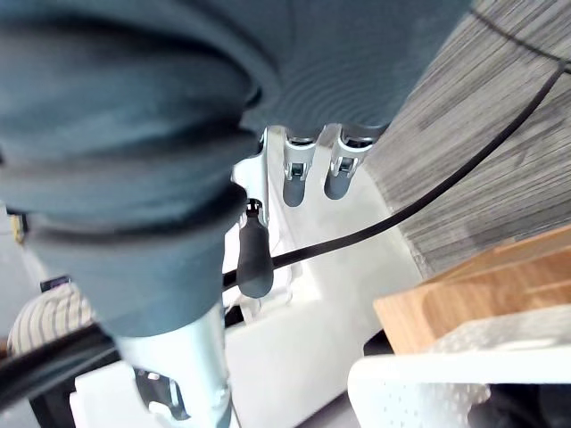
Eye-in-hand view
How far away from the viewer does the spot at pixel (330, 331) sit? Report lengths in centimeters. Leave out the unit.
44.5
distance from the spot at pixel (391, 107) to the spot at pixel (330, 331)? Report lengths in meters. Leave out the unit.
0.434
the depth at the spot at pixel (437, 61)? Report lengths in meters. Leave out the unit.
0.588
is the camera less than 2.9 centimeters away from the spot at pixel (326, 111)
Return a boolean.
False
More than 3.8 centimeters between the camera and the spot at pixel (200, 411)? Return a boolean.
True
